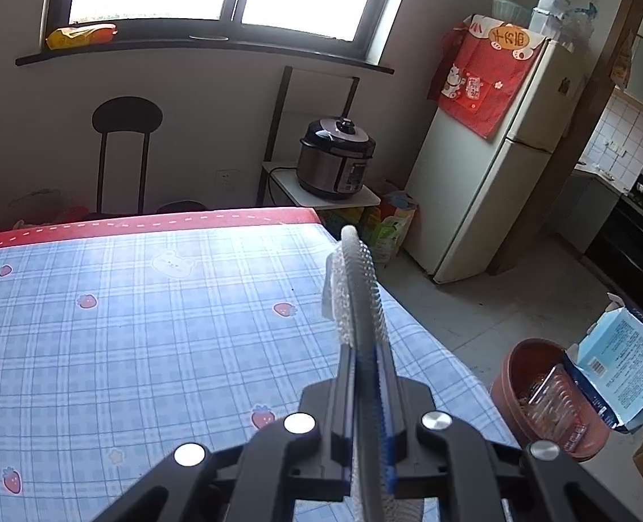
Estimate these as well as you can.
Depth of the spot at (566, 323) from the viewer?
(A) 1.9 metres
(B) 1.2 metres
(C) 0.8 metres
(A) 1.9 metres
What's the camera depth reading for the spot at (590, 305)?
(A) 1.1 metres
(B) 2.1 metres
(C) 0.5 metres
(B) 2.1 metres
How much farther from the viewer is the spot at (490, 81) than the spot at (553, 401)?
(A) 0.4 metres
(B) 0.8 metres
(B) 0.8 metres
